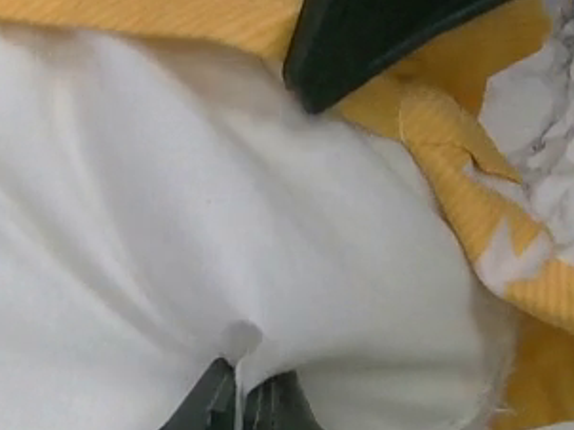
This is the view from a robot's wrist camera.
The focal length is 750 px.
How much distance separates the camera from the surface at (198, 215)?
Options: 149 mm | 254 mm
149 mm

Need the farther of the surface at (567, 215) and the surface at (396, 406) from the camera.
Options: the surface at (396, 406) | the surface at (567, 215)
the surface at (567, 215)

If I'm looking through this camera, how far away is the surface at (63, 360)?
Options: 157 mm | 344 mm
157 mm

